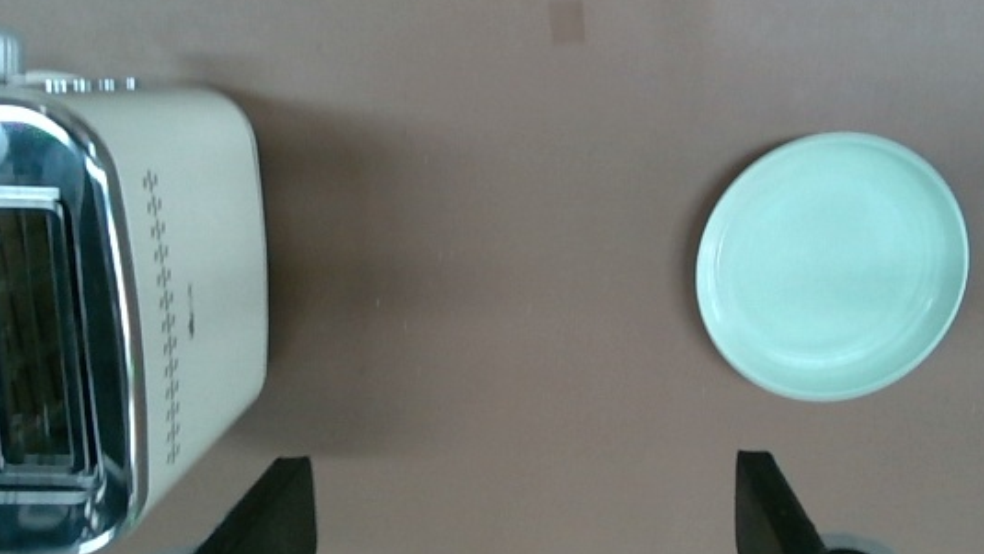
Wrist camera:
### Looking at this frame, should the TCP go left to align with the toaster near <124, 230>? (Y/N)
Y.

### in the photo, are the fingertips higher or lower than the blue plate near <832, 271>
Lower.

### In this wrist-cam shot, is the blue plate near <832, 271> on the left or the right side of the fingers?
Right.

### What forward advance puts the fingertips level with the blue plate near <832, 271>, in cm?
Roughly 36.7 cm.

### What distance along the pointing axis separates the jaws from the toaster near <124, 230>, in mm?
Roughly 191 mm.

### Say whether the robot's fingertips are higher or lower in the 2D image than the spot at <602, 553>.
Higher.

